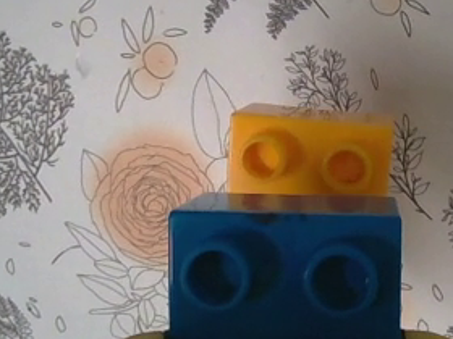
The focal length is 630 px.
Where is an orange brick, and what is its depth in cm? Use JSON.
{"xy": [313, 149], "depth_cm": 12.0}
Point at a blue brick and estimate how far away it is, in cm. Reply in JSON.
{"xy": [285, 299], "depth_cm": 8.3}
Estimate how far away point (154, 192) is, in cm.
19.2
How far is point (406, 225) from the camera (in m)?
0.179
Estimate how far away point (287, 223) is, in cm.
8.4
